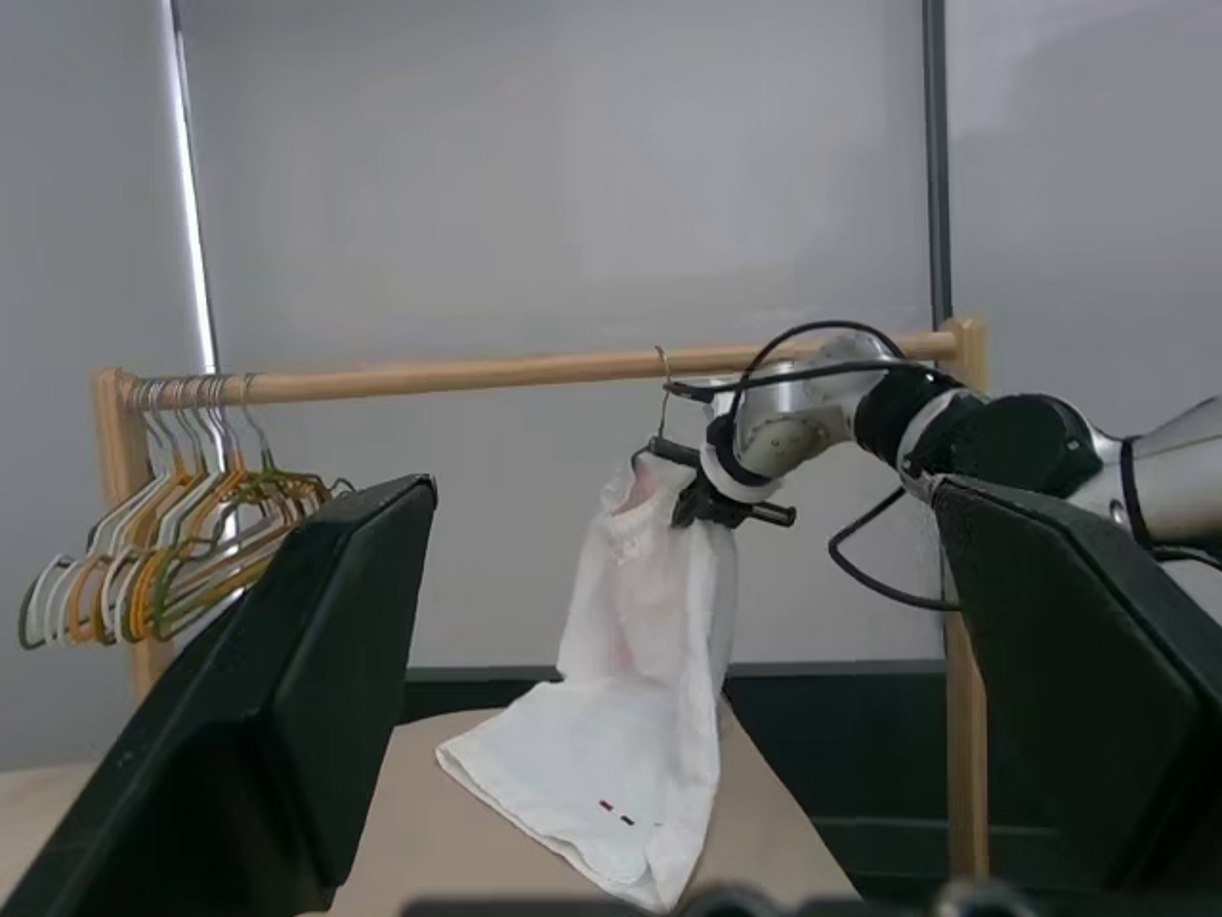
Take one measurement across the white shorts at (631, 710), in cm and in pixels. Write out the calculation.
True size ≈ 25.2 cm
Edges: (544, 845), (736, 550)
Size in the image = sqrt((736 - 544)^2 + (845 - 550)^2) = 352 px
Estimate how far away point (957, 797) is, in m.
0.693
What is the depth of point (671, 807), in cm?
50.8
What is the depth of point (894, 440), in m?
0.415
